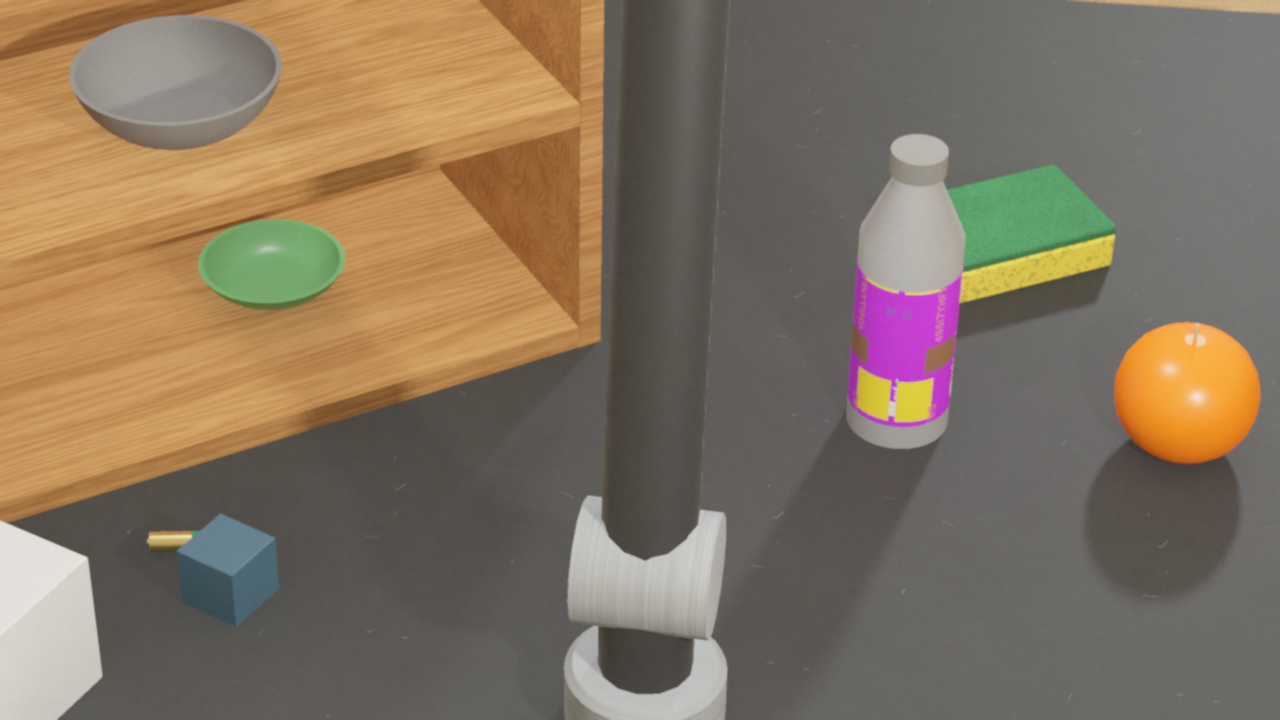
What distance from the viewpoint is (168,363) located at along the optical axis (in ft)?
5.480

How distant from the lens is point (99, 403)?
1.640 meters

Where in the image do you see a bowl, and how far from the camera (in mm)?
(176, 80), 1615 mm

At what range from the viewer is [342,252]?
5.667ft

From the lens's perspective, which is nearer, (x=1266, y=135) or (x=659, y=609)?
(x=659, y=609)

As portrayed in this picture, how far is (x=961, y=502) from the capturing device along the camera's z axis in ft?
5.268

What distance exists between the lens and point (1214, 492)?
1616 millimetres

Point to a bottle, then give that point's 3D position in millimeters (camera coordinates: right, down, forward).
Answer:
[906,302], at (141, -30, 1583)

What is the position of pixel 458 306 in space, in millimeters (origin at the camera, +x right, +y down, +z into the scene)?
(-104, -31, 1718)

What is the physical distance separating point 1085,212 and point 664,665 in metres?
0.496

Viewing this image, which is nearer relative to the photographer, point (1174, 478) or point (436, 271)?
point (1174, 478)

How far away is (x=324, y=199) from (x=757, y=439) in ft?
1.081

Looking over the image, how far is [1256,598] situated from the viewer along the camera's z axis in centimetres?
154.7

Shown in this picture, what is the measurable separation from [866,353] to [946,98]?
367mm

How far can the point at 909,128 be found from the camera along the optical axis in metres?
1.904

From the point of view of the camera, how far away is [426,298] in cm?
172.4

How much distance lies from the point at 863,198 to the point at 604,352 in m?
0.226

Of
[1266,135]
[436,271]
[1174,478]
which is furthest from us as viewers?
[1266,135]

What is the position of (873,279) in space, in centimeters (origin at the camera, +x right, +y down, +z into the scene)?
(12.4, -4.3, 158.5)
